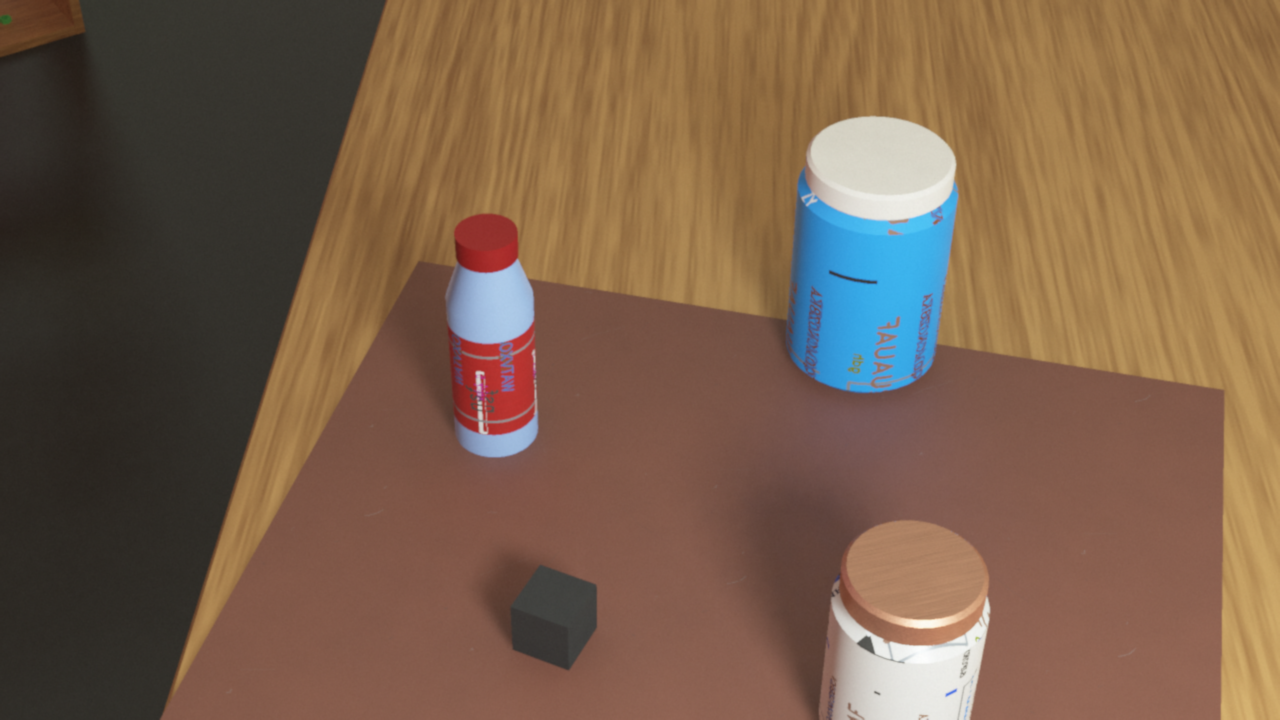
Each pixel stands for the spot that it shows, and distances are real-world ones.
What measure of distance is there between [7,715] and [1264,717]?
1.118m

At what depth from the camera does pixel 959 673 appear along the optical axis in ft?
2.466

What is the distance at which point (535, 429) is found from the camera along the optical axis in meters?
0.951

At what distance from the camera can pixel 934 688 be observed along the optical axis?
750 millimetres

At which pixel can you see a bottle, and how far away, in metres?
(491, 339), 0.893 metres

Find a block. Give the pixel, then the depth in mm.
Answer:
[554,617], 822 mm

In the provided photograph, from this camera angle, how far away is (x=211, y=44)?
95.43 inches

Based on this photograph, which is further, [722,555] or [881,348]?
[881,348]

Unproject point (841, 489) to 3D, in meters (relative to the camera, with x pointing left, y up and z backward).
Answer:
(-0.100, -0.064, -0.927)

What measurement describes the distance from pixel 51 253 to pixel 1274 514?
1.521 meters

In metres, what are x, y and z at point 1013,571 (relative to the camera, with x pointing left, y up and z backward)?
(-0.177, -0.100, -0.885)

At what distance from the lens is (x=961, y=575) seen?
748 mm

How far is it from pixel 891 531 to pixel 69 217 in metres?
1.574

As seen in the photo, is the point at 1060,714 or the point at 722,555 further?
the point at 722,555

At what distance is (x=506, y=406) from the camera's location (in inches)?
36.30

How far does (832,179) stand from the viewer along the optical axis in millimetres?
910

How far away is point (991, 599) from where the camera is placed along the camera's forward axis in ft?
2.858

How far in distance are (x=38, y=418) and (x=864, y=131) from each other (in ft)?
3.872
